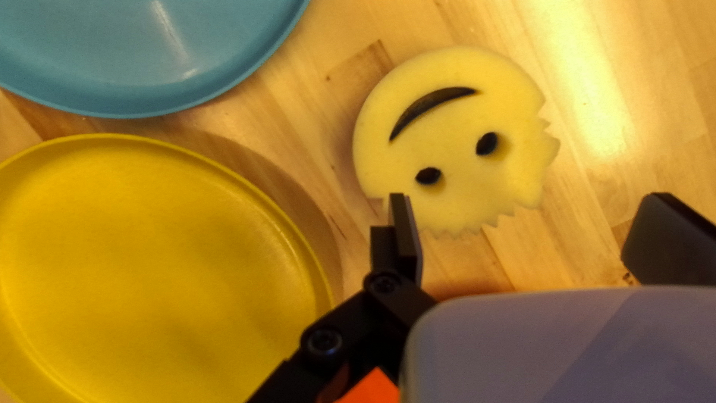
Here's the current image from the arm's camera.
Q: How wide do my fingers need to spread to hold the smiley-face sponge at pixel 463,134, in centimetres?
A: ~9.7 centimetres
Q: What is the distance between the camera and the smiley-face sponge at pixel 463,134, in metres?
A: ~0.203 metres
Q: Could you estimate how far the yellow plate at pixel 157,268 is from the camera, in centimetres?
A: ~27.1 centimetres
